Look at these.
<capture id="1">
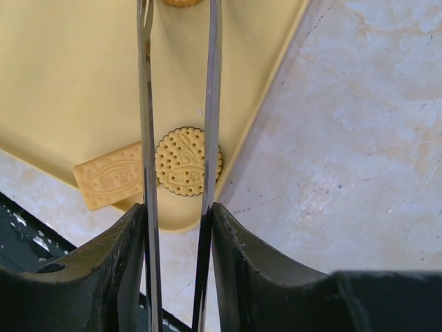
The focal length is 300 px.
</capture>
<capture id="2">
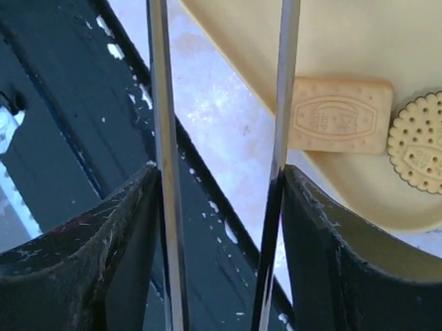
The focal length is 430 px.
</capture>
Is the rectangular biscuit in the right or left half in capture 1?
left

